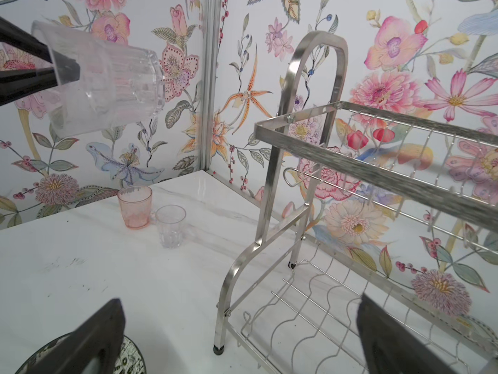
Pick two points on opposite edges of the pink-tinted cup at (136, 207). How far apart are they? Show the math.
Actual size ≈ 6.6 cm
Opposite edges: (120, 207), (151, 207)
Size in the image = 151 − 120 = 31 px
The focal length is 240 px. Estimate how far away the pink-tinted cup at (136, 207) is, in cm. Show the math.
Depth = focal length × actual size ÷ size in the image = 240 × 6.6 ÷ 31 = 51.1 cm
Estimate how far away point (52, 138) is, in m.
0.563
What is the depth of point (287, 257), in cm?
54.6
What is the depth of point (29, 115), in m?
0.518
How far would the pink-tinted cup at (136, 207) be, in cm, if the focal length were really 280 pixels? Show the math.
Depth = focal length × actual size ÷ size in the image = 280 × 6.6 ÷ 31 = 59.6 cm
